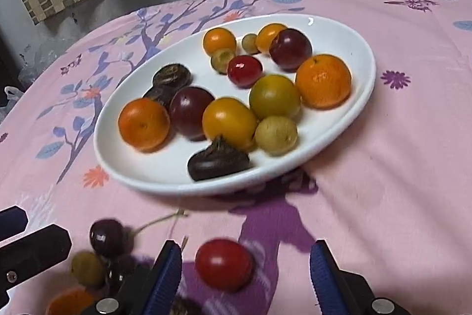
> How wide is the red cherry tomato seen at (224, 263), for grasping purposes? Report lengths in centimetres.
approx. 3.2 cm
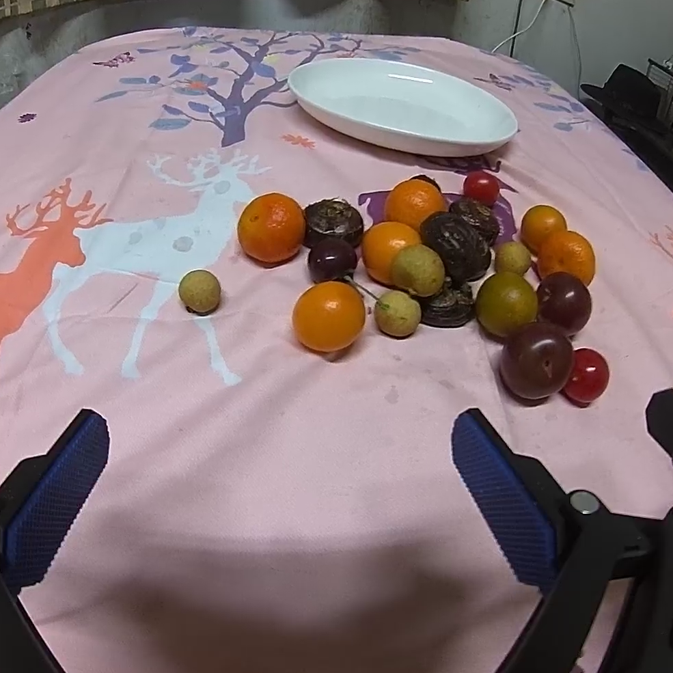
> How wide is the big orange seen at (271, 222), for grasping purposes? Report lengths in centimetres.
approx. 4.1 cm
